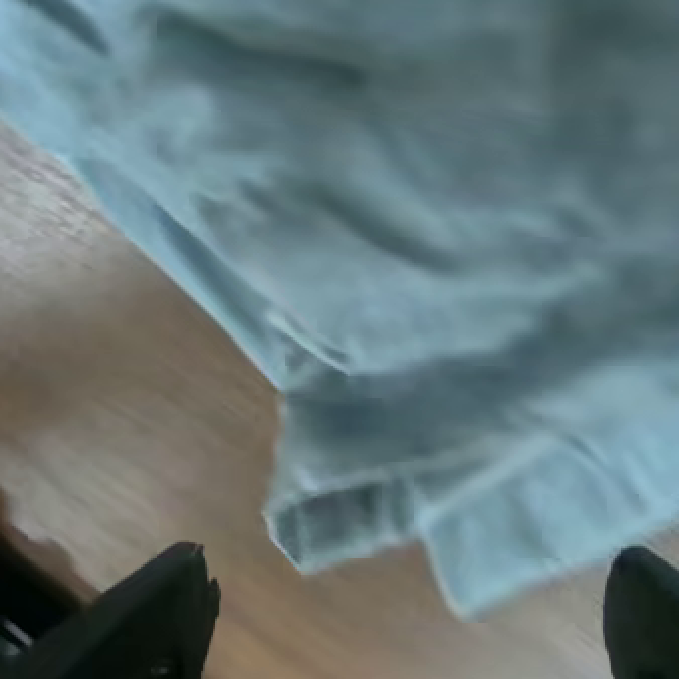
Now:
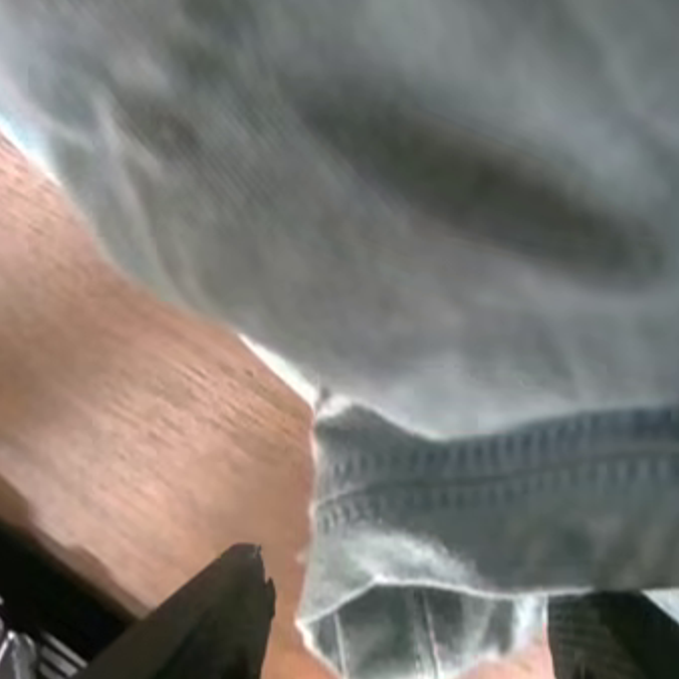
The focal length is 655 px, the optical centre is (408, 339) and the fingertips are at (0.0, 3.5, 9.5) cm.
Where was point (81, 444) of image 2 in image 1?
[75, 440]
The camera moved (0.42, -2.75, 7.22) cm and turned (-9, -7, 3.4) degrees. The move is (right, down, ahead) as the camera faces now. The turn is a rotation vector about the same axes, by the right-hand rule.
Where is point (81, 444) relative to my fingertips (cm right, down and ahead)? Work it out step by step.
Same point in image 1: (75, 440)
Lens distortion: small
Corrected for the turn = (75, 440) rotated by (9, 7, -3.4) degrees = (177, 350)
Shift in x = 177 − 81 = 96 px
Pixels from centre = 177 − 408 = -231 px
Depth = (focal length × move right − pixels from centre × move ahead) ÷ shift = (655 × 0.42 − (-231) × 7.22) ÷ 96 = (275.1 − (-1667.82)) ÷ 96 = 1942.92 ÷ 96 = 20.2 cm
Right of the camera = (x − centre x) × depth ÷ focal length = (81 − 408) × 20.2 ÷ 655 = -10.1 cm
Down from the camera = (y − centre y) × depth ÷ focal length = (444 − 339) × 20.2 ÷ 655 = 3.2 cm
Offset = (right, down, depth) − fingertips = (-10.1, 3.2, 20.2) − (0.0, 3.5, 9.5) = (-10.1, -0.3, 10.7) cm
Is that point where the fingertips would close? no
